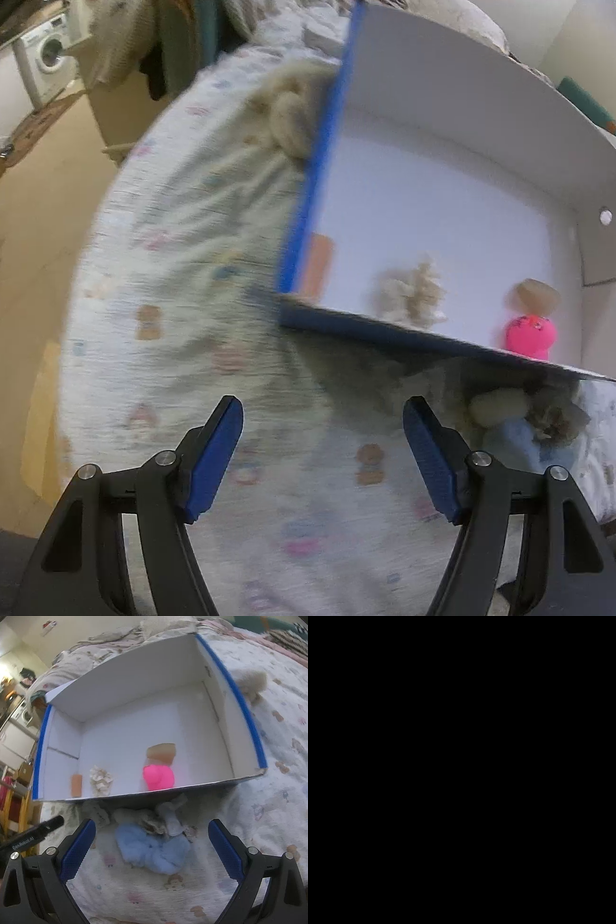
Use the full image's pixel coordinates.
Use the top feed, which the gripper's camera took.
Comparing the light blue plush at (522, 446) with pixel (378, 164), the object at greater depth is pixel (378, 164).
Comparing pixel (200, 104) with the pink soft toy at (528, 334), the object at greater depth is pixel (200, 104).
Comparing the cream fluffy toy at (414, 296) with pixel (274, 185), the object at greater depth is pixel (274, 185).
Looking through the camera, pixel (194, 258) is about 199mm away.
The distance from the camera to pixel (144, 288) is 185mm.
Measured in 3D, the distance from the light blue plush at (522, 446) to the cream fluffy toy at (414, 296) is 128mm.
